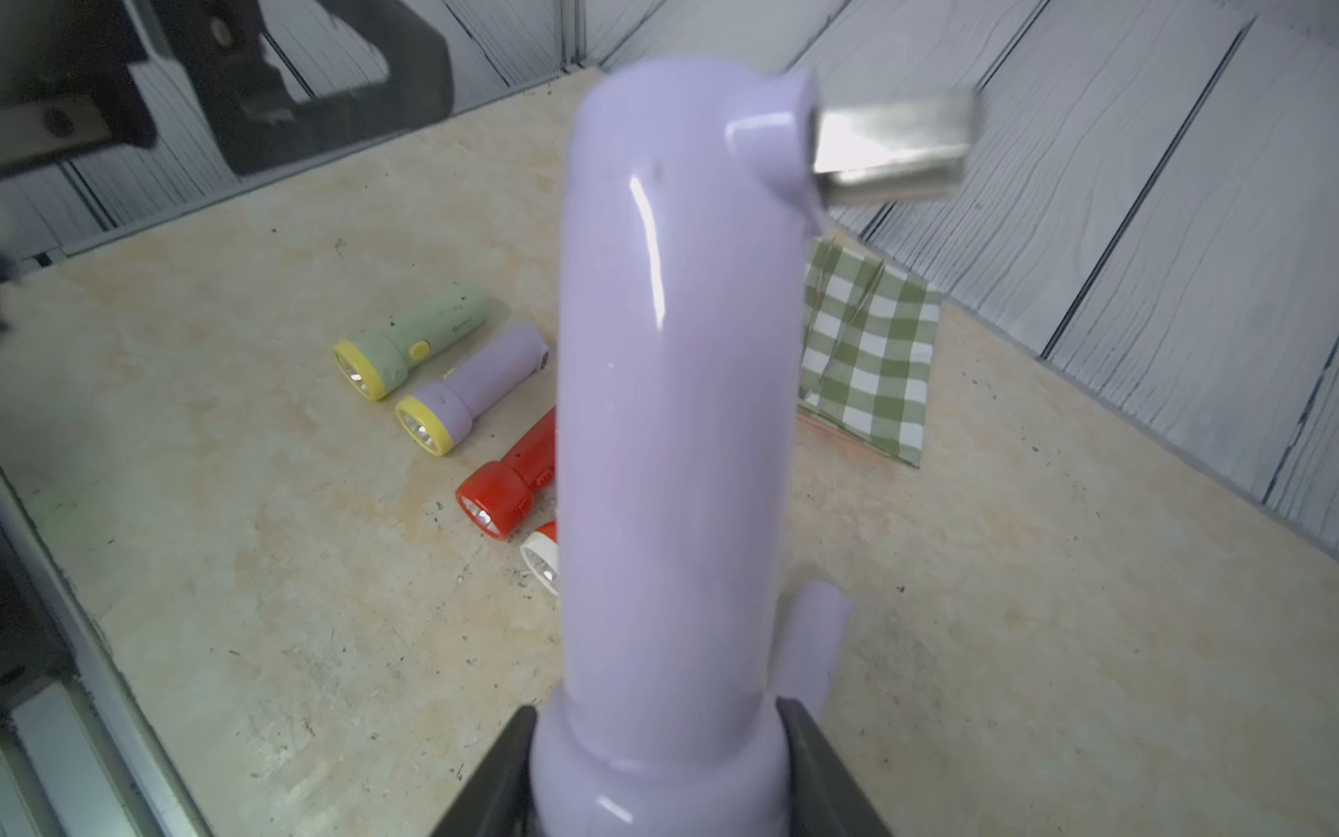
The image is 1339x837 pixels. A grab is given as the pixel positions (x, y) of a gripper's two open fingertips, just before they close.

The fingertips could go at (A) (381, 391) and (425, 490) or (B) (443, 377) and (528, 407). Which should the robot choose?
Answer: B

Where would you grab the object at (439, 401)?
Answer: [[449, 365], [517, 423]]

